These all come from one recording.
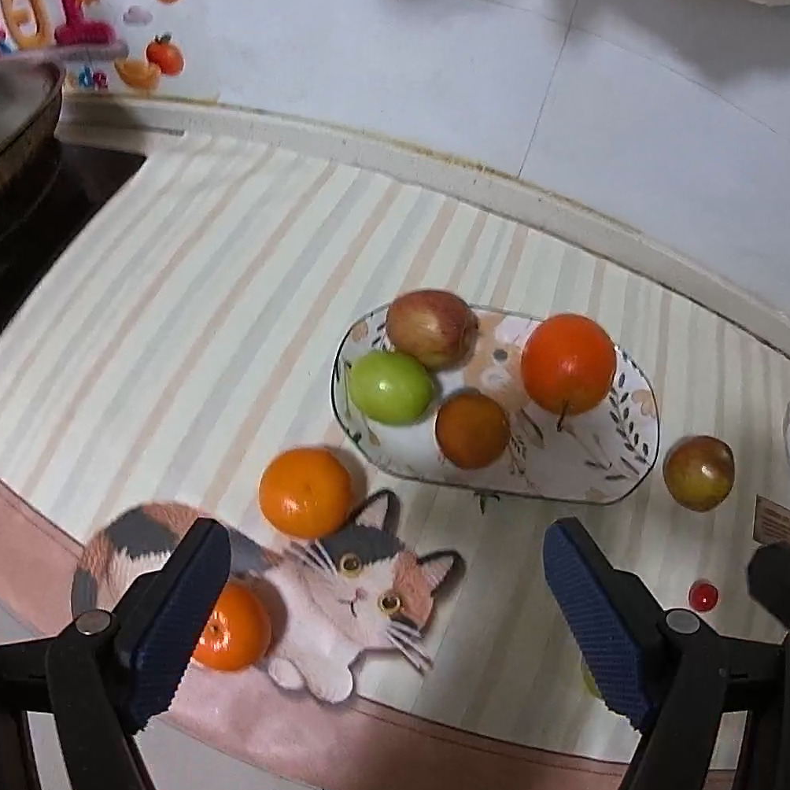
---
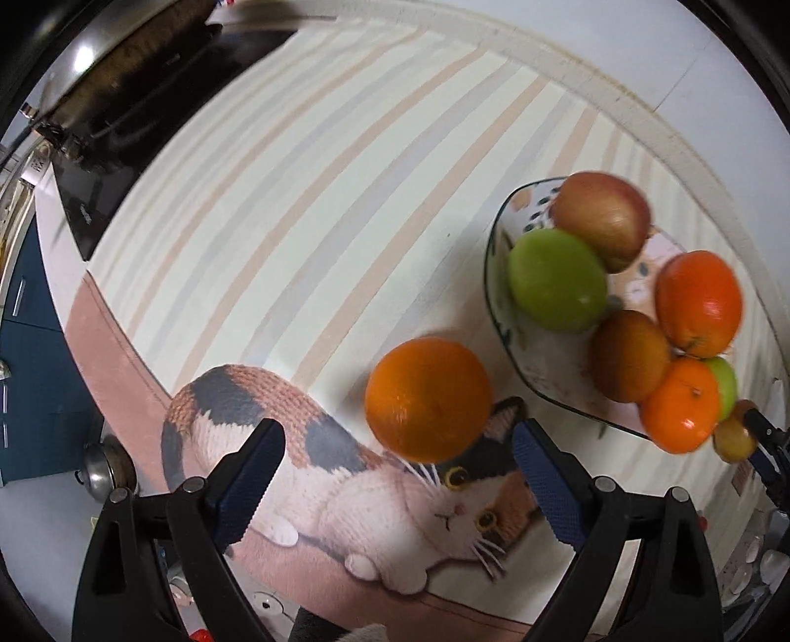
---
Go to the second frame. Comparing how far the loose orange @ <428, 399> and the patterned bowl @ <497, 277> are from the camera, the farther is the patterned bowl.
